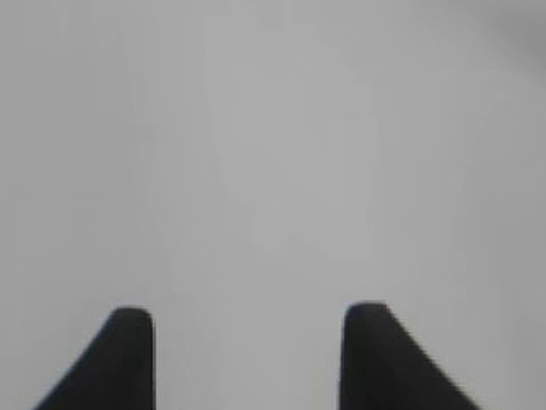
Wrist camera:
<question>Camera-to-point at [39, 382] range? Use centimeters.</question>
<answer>38.4 centimetres</answer>
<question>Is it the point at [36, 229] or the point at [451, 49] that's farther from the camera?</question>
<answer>the point at [451, 49]</answer>
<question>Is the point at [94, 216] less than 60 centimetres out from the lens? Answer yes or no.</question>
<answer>yes</answer>
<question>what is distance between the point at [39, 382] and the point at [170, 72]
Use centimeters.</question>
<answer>20.7 centimetres</answer>
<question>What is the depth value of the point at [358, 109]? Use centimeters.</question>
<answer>49.1 centimetres</answer>
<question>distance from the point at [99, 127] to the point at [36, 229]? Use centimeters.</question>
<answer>7.6 centimetres</answer>
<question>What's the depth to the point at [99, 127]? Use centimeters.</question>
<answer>47.7 centimetres</answer>
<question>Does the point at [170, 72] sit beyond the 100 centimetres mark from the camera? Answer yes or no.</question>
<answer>no</answer>
